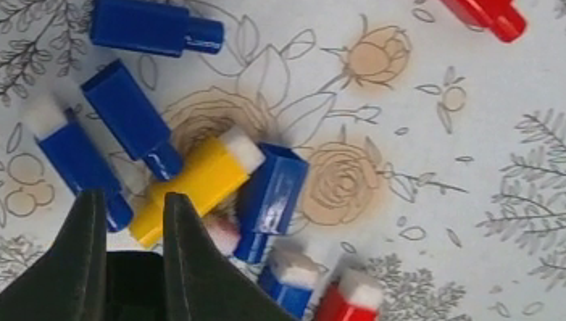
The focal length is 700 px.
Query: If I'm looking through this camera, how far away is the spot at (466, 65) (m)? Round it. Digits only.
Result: 0.22
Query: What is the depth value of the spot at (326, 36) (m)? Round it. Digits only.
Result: 0.20
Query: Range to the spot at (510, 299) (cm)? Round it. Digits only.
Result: 25
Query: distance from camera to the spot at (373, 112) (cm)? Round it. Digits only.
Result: 21
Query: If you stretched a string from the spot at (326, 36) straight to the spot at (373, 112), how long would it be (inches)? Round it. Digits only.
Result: 1
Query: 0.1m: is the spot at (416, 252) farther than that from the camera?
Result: yes
